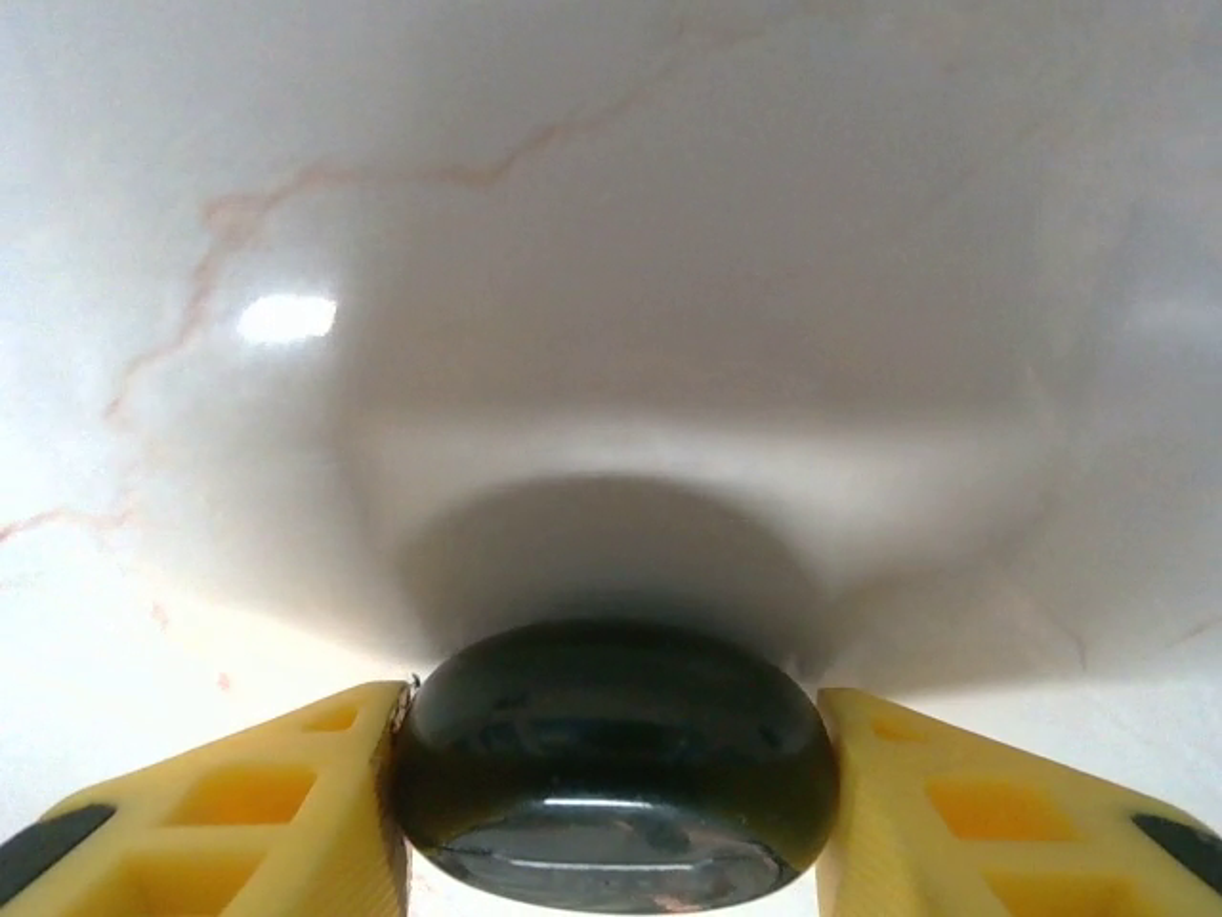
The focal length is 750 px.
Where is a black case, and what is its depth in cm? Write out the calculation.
Position in the image: (615, 734)
Edges: (393, 759), (837, 774)
Apparent size = √((837 − 393)² + (774 − 759)²) = 444 px
Real size ≈ 4.6 cm
Depth = focal length × real size / apparent size = 750 × 4.6 / 444 = 7.8 cm
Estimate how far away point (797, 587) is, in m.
0.083
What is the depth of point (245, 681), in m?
0.107
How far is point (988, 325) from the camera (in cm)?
5.9
